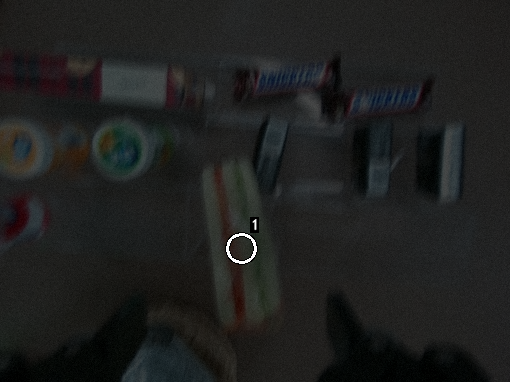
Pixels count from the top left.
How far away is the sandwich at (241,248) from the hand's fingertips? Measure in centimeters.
Around 8.9 cm.
